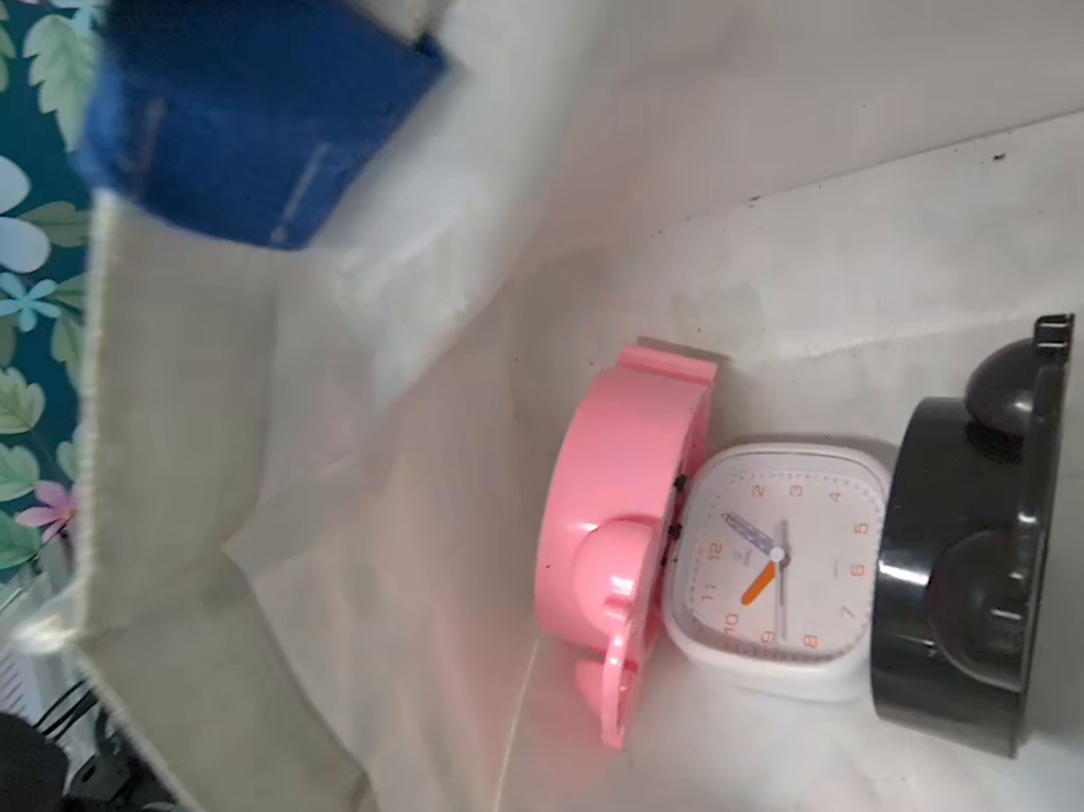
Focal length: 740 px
the black clock at [968, 564] overall length	102 millimetres.
nearest pick (the black clock at [968, 564], the pink clock at [619, 541])	The black clock.
